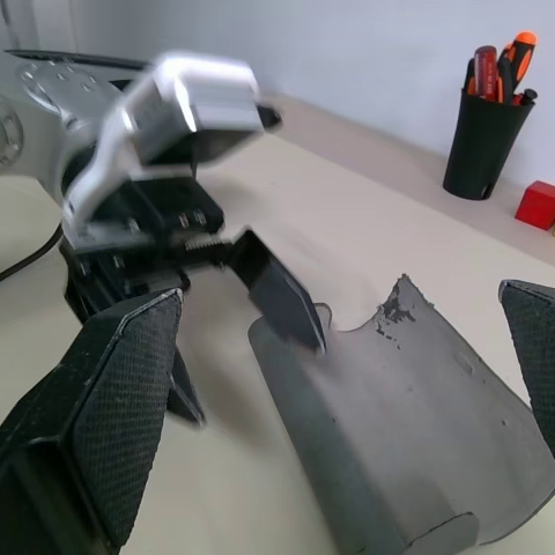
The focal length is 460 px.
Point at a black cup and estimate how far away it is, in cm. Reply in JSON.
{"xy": [471, 164], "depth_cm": 52.5}
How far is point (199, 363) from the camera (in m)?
0.267
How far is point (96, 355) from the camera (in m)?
0.068
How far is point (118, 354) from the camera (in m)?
0.070
